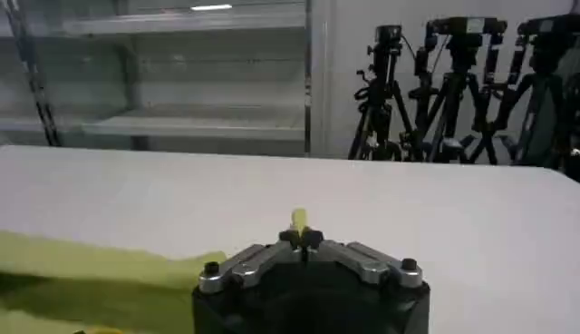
In camera coordinates, the spot at pixel <212, 15> has a depth of 94.1 cm.
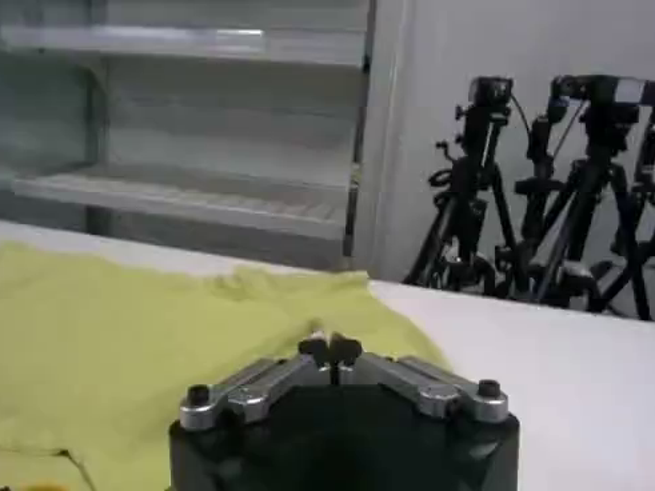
In camera coordinates, the spot at pixel <42, 154> has a depth of 123.8 cm.
